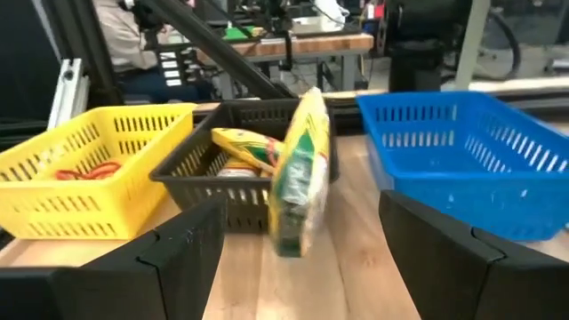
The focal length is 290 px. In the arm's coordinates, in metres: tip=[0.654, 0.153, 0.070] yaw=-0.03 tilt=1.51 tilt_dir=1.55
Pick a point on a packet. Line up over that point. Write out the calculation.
Packet: at (298, 174)
Going straight down, the gripper lands at: (311, 207)
Offset right in the image: about -0.003 m
Offset up in the image: about 0.013 m
Image right, in the arm's axes = (cos(yaw), sin(yaw)) = (cos(-0.03), sin(-0.03)) = (1.000, -0.030)
Image up, in the arm's axes = (-sin(yaw), cos(yaw)) = (0.030, 1.000)
Move = offset right * image right + offset up * image up = -0.003 * (1.000, -0.030) + 0.013 * (0.030, 1.000) = (-0.003, 0.013) m
New position = tip + move = (0.654, 0.153) + (-0.003, 0.013) = (0.651, 0.166) m
Distance to move = sqrt((-0.003)^2 + 0.013^2) = 0.013 m
Lined up before moving (within 0.02 m)? 0.013 < 0.02, so yes
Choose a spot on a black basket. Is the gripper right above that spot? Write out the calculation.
Black basket: at (240, 182)
Going straight down, the gripper lands at: (311, 207)
Offset right in the image: about -0.038 m
Offset up in the image: about 0.053 m
Image right, in the arm's axes = (cos(yaw), sin(yaw)) = (cos(-0.03), sin(-0.03)) = (1.000, -0.030)
Image up, in the arm's axes = (-sin(yaw), cos(yaw)) = (0.030, 1.000)
Move = offset right * image right + offset up * image up = -0.038 * (1.000, -0.030) + 0.053 * (0.030, 1.000) = (-0.036, 0.054) m
New position = tip + move = (0.654, 0.153) + (-0.036, 0.054) = (0.618, 0.207) m
Distance to move = sqrt((-0.036)^2 + 0.054^2) = 0.065 m
Lined up (within 0.02 m)? 0.065 >= 0.02, so no
